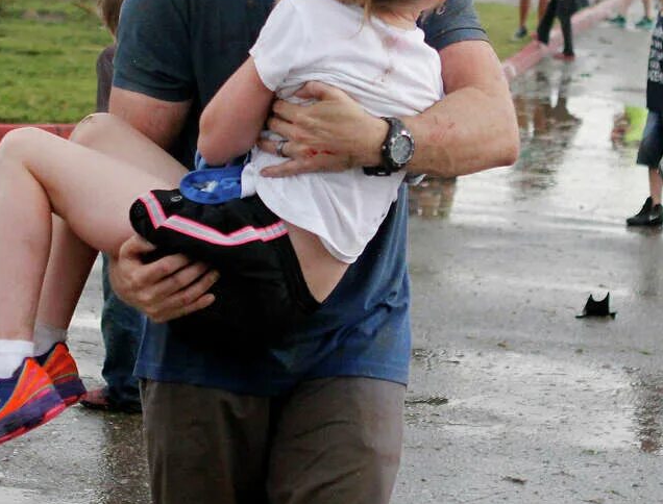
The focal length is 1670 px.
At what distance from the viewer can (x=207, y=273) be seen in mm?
3149

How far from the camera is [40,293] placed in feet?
11.2

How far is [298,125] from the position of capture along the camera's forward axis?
10.3 feet

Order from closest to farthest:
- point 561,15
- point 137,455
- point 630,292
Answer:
point 137,455 → point 630,292 → point 561,15

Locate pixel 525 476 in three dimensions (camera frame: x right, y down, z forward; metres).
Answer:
(0.70, 0.81, 6.04)

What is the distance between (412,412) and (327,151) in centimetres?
375

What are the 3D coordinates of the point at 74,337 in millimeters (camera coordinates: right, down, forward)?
(-1168, 389, 7734)

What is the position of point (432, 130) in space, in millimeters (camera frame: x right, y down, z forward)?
(196, -237, 3250)

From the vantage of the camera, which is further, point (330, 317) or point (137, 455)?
point (137, 455)

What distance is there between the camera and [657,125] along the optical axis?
34.5 ft

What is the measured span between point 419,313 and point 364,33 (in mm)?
5267

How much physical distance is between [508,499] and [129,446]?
142 centimetres

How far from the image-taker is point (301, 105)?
10.4ft

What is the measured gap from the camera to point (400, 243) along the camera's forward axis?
3.44 meters

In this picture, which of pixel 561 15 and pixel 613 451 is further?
pixel 561 15

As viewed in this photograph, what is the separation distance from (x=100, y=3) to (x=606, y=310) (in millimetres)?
3285

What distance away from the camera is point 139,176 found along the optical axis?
3.32 metres

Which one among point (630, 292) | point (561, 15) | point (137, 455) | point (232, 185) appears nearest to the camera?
point (232, 185)

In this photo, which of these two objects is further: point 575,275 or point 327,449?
point 575,275

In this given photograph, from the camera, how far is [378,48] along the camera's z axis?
321 centimetres

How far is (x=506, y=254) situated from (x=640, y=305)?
1.23m

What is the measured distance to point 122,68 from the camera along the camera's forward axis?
11.2 feet

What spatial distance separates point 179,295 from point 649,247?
7.36 m
